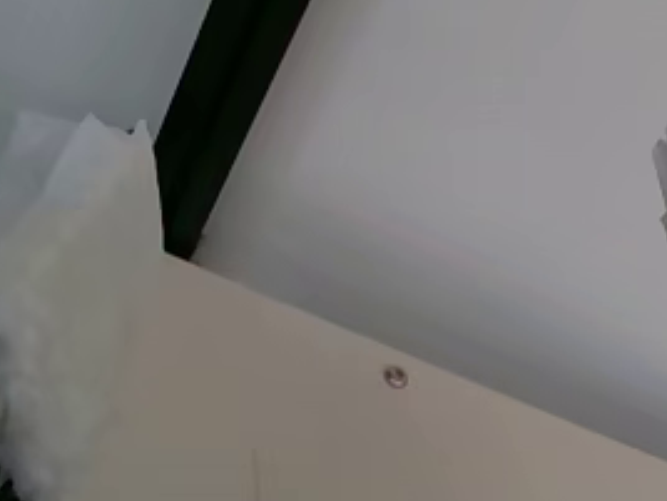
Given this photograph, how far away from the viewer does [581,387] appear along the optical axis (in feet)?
2.094

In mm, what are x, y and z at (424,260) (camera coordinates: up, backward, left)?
(-5, -595, -57)

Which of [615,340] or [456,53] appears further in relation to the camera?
[615,340]

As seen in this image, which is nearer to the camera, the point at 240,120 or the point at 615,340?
the point at 240,120

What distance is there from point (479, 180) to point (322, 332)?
0.405ft

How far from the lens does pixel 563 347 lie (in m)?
0.621

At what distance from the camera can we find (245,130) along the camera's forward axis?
20.17 inches

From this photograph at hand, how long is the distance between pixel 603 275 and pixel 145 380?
26.9 centimetres

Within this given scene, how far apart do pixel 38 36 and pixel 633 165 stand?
334mm

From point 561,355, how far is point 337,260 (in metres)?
0.159

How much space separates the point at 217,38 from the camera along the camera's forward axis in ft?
1.535

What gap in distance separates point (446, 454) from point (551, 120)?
190 millimetres

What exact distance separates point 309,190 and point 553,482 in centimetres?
21.7

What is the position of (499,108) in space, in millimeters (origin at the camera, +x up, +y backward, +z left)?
(77, -518, -90)

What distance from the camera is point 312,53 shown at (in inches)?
20.35

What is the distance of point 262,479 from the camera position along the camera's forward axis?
488 millimetres

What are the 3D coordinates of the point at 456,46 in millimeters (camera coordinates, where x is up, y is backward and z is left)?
(107, -498, -65)

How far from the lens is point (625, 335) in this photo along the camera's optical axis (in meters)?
0.606

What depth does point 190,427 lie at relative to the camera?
0.493 metres

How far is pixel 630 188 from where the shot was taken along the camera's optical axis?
53.6 centimetres
